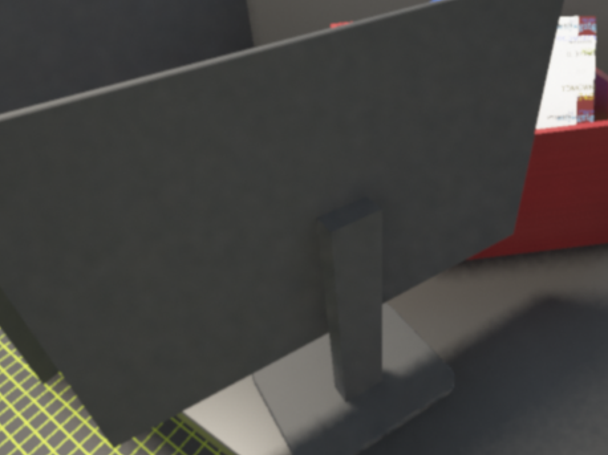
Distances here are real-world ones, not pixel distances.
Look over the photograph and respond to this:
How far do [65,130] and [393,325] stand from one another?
0.499 metres

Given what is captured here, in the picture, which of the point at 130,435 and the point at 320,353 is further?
the point at 320,353

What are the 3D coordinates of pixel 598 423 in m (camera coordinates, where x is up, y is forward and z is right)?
(-0.222, 0.534, 0.333)

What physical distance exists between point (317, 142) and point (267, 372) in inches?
14.04

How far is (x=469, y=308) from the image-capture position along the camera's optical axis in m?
0.677

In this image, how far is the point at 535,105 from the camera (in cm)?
49.8

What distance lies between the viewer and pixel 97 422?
0.426m

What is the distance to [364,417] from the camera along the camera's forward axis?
0.560 metres

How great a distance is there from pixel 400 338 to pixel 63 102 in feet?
1.658

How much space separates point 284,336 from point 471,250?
26.5 cm

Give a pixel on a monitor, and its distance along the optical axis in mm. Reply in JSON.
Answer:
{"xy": [262, 214], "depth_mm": 392}

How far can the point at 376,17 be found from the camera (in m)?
0.348

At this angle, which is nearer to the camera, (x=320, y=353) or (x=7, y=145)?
(x=7, y=145)

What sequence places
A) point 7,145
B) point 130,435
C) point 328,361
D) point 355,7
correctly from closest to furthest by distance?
point 7,145 < point 130,435 < point 328,361 < point 355,7

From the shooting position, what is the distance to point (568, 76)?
67.2cm

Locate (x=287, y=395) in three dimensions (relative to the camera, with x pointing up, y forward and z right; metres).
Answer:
(-0.208, 0.592, -0.020)

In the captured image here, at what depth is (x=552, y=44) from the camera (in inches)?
18.09

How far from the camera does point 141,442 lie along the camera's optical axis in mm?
1275
